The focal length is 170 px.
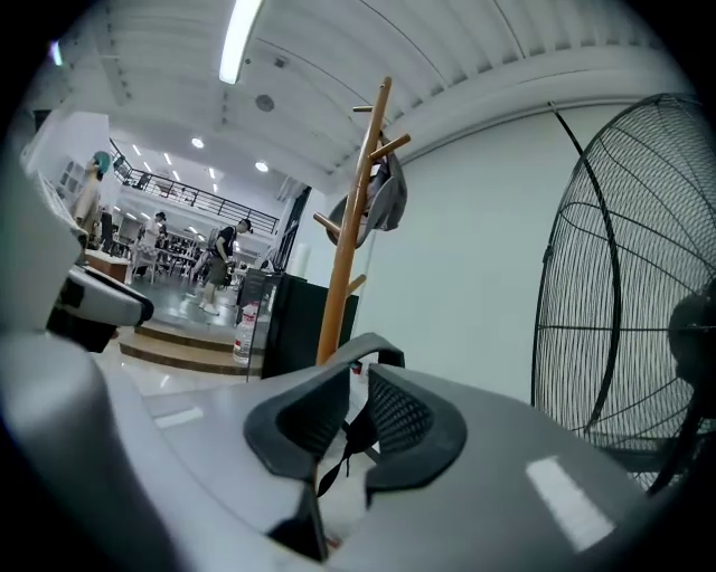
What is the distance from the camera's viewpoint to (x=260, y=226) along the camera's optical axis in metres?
6.364

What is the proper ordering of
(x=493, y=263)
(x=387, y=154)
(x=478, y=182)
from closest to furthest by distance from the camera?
(x=387, y=154) < (x=493, y=263) < (x=478, y=182)

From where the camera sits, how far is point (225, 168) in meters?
4.444

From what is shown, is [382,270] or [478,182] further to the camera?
[382,270]

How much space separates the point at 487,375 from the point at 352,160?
2.662m

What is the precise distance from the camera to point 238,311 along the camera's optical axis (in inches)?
84.01

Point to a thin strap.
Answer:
(349, 435)

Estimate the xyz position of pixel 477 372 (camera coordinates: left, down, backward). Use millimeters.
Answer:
(-604, 474, -721)

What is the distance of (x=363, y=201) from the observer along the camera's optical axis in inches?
11.71

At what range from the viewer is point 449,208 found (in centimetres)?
110.4

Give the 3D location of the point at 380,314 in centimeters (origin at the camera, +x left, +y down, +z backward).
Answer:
(-15.6, 26.3, -135.8)

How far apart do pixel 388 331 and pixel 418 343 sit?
0.274 metres

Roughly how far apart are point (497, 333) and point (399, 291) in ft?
2.359

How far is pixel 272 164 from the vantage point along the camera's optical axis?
2089mm

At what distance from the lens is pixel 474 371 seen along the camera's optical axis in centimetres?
73.1

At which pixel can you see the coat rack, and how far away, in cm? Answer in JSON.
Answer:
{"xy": [354, 235], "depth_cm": 28.8}

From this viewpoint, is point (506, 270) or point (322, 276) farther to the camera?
point (322, 276)

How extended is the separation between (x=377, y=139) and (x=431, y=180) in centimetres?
126.1

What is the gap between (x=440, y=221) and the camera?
1137mm
